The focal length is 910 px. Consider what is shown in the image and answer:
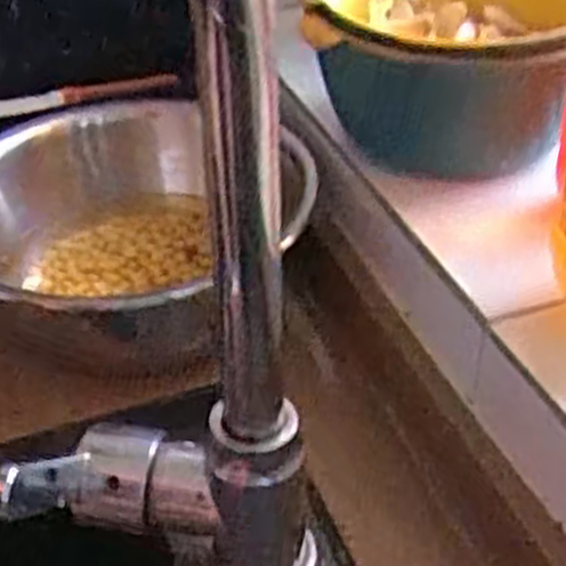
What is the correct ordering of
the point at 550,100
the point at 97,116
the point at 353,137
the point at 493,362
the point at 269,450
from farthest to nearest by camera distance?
the point at 97,116 > the point at 353,137 > the point at 550,100 > the point at 493,362 > the point at 269,450

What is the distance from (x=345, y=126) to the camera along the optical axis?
50.2 centimetres

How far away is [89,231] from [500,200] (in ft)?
0.835

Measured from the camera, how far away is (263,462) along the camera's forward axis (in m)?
0.338

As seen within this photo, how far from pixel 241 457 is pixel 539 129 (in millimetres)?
242

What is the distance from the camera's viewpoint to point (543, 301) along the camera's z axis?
39.4cm

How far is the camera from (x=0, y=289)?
430 mm

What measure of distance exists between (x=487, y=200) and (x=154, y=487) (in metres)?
0.218

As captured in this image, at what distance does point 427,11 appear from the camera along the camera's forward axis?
1.654ft

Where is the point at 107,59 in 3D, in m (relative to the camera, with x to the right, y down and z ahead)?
(-0.122, -0.155, 0.644)

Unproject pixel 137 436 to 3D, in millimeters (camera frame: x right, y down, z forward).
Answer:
(-61, 64, 380)

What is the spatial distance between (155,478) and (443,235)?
0.582 ft

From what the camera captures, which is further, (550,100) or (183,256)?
(183,256)

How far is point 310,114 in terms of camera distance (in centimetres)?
51.3

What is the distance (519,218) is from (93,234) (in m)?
0.263

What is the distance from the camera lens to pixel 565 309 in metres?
0.385

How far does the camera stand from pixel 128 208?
0.580 metres

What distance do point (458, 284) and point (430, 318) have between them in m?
0.032

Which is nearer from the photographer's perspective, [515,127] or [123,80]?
[515,127]

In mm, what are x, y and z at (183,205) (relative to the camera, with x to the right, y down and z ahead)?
(-64, -49, 589)

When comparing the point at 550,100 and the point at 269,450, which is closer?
the point at 269,450

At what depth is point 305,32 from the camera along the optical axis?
464 millimetres

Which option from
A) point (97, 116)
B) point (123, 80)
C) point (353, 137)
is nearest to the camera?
point (353, 137)
